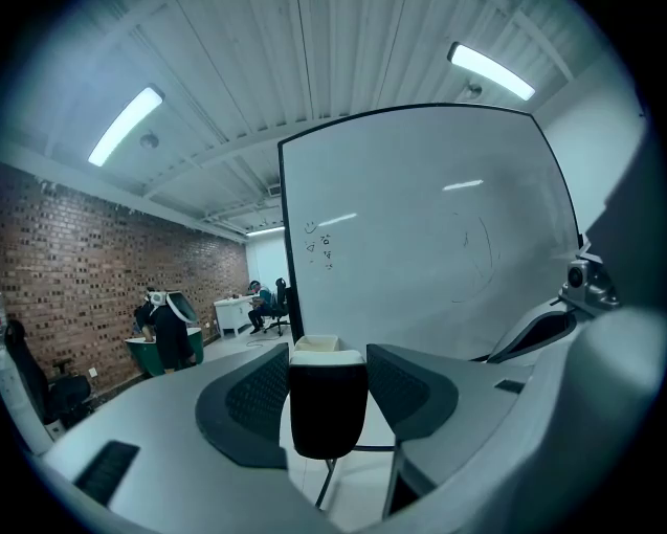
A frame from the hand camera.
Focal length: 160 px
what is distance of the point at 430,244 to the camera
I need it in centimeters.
Maybe 39.7 cm.
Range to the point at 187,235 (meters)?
I'd say 2.514 m.
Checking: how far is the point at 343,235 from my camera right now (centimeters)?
About 46.1 cm.
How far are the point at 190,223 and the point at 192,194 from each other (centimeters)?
Around 72.9 cm.
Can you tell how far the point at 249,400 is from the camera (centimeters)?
Its depth is about 5.0 cm.
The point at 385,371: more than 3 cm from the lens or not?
Yes
